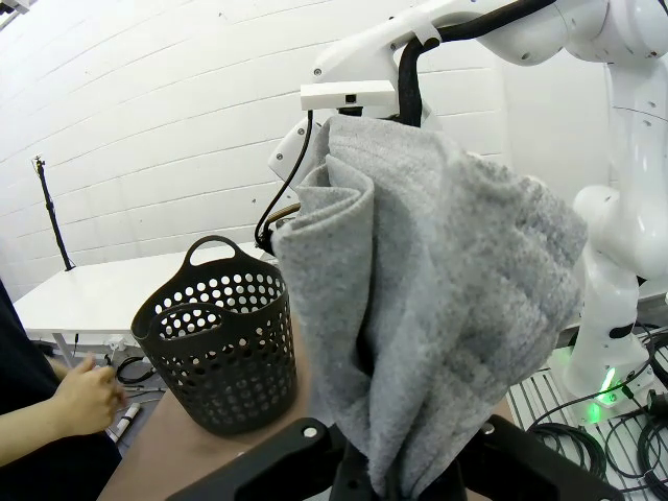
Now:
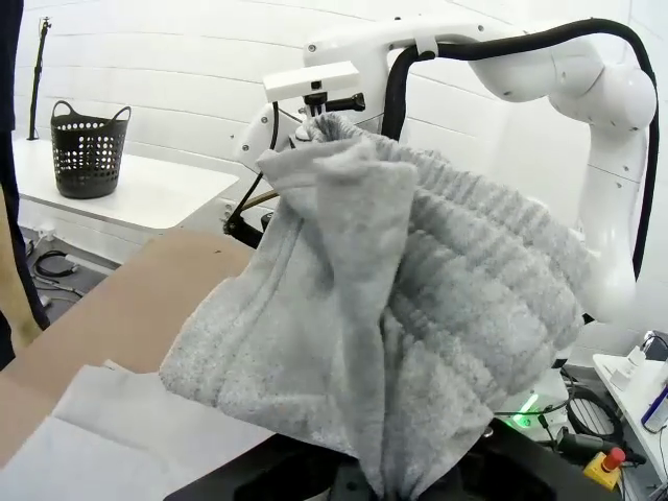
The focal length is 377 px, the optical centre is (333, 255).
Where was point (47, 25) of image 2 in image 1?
[41, 163]
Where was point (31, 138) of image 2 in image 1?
[69, 268]
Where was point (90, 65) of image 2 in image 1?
[98, 181]
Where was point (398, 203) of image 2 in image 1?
moved
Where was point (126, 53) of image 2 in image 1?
[127, 159]
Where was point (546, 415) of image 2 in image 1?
[630, 384]
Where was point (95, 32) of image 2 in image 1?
[90, 150]
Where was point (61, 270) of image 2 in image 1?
[142, 374]
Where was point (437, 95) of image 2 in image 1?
[429, 86]
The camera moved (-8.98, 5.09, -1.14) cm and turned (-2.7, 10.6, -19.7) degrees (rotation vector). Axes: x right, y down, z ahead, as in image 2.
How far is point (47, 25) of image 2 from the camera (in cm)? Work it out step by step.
Same point in image 1: (41, 163)
Lens distortion: too large to triangulate
Depth by eye ≈ 107.9 cm
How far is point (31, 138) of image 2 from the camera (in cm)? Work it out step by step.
Same point in image 1: (69, 268)
Lens distortion: too large to triangulate
Depth by eye ≈ 120.7 cm
